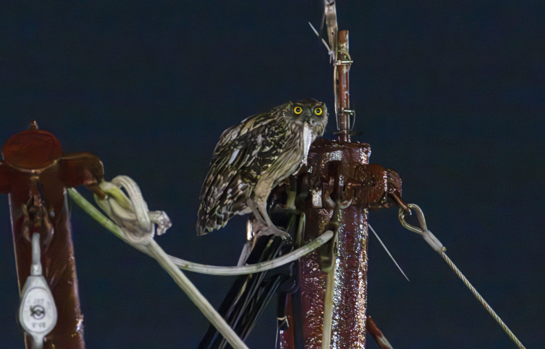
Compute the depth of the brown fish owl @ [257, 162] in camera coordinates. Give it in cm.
262.2 centimeters
